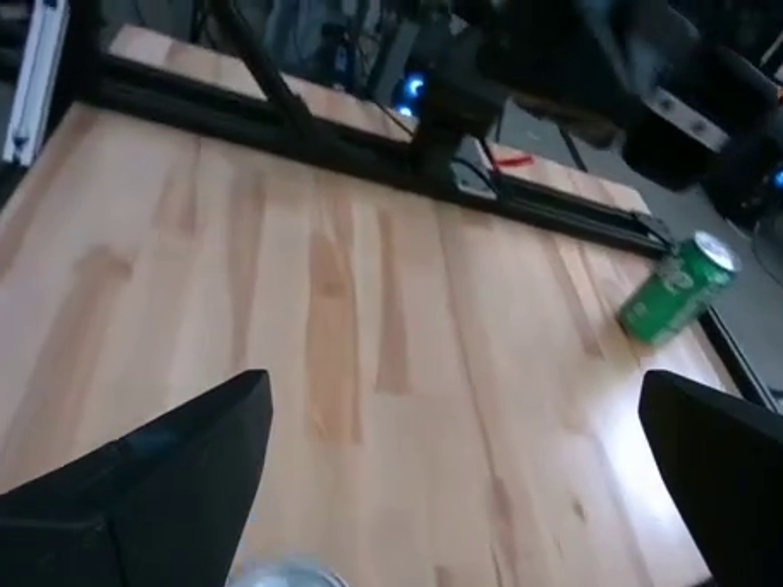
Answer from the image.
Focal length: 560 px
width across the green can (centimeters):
6
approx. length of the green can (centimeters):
13
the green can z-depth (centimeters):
54
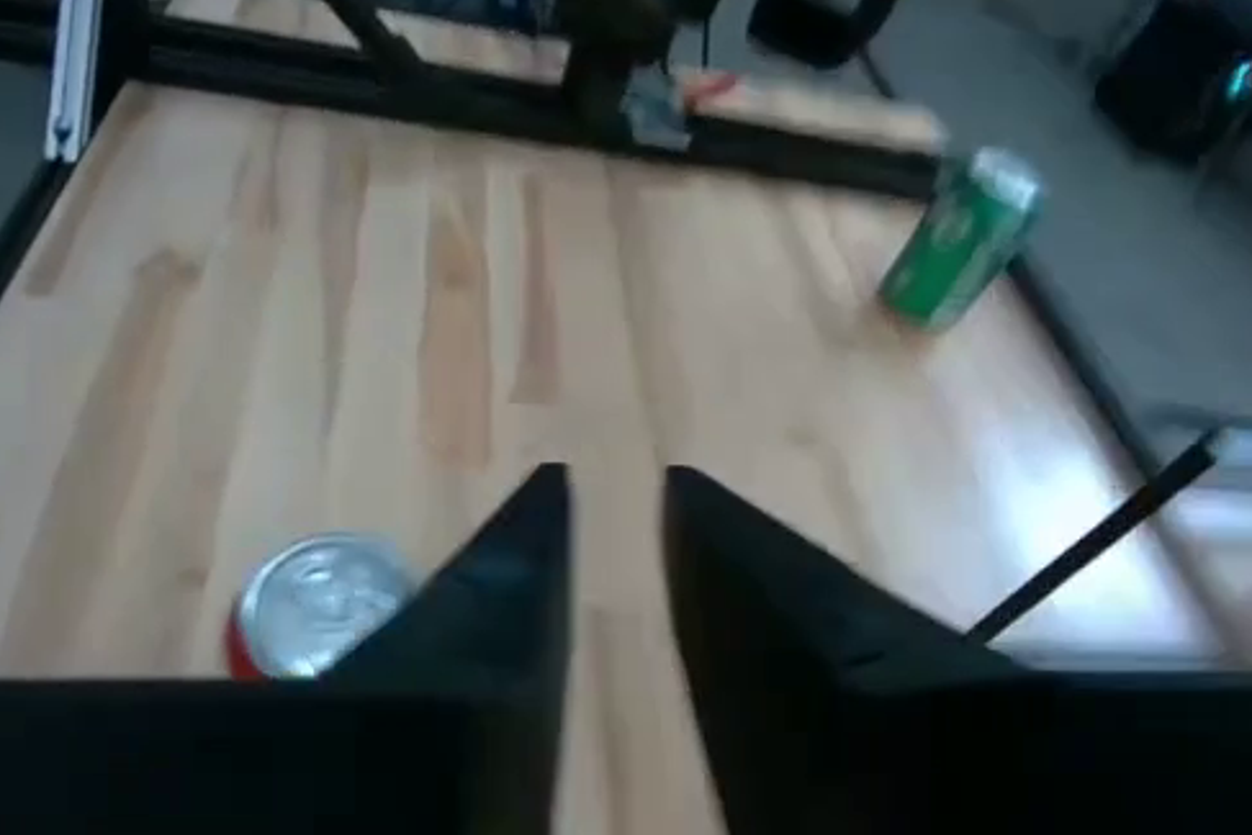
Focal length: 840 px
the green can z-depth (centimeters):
55
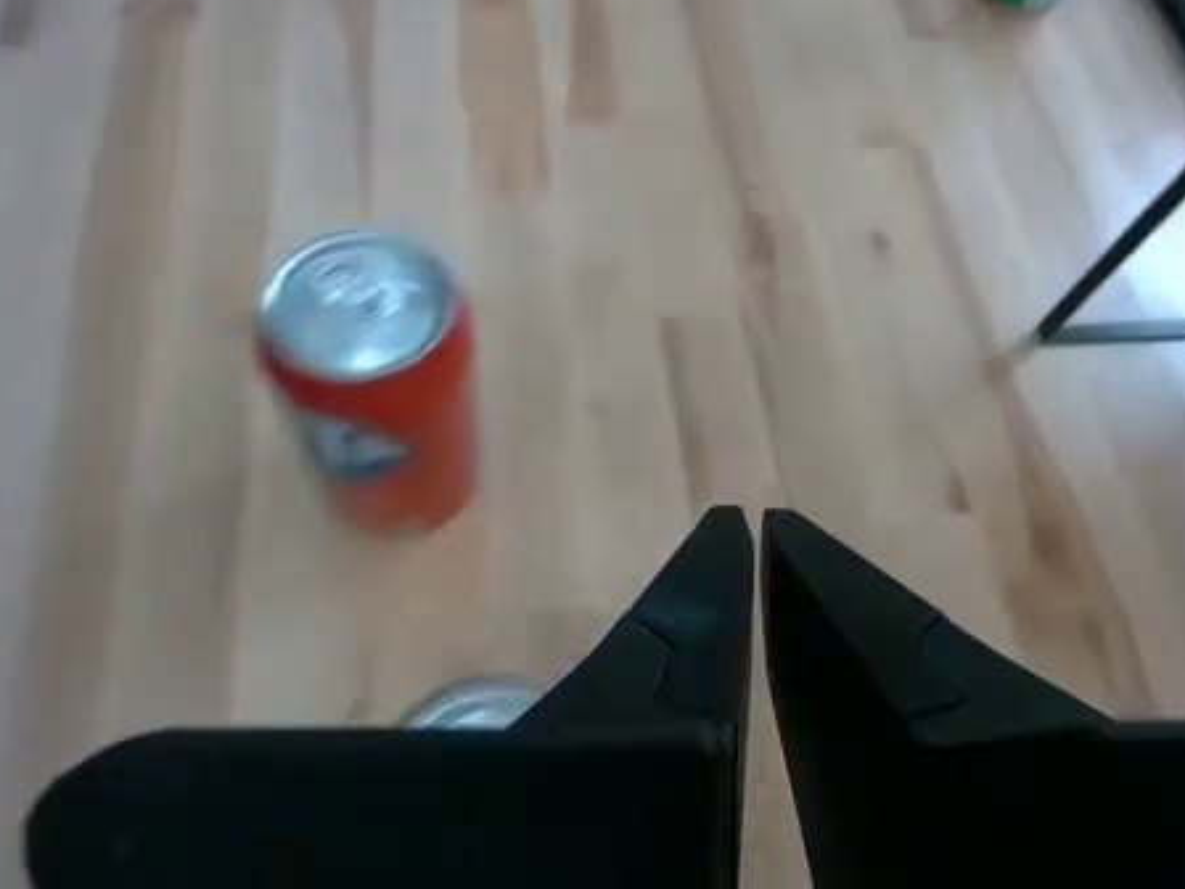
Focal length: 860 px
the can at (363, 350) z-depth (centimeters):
24
